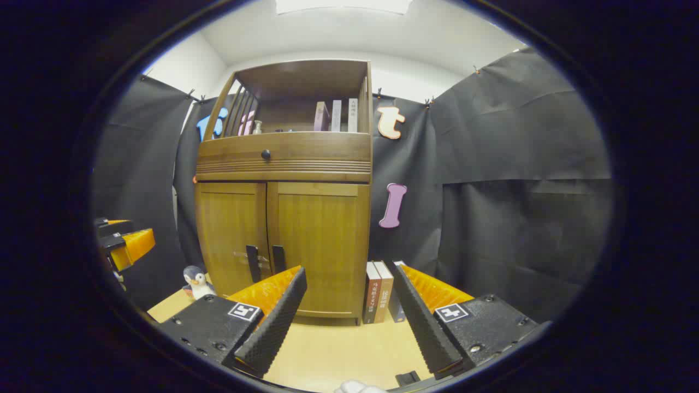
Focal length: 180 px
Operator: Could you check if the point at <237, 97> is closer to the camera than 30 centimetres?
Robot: no
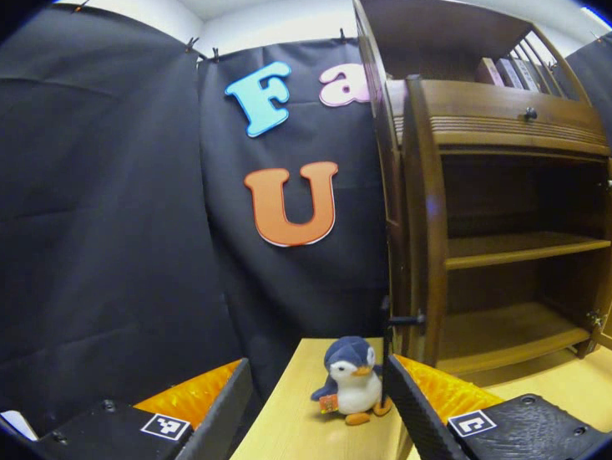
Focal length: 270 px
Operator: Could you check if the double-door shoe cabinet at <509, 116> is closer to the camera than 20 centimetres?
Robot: no
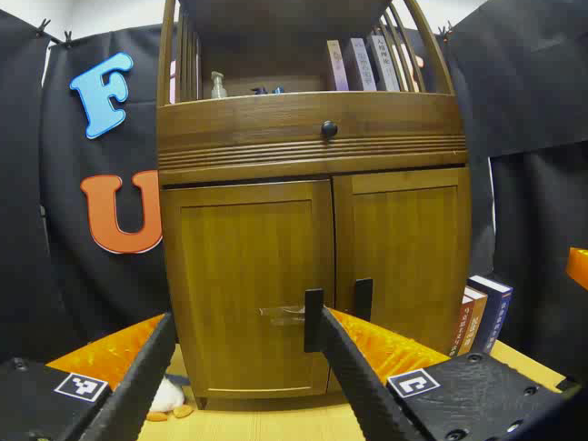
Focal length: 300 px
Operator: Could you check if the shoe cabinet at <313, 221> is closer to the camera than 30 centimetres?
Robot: no
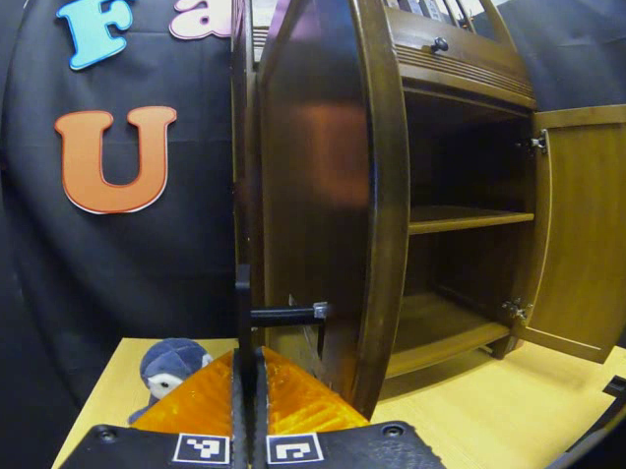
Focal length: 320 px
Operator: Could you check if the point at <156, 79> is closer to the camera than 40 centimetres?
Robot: no
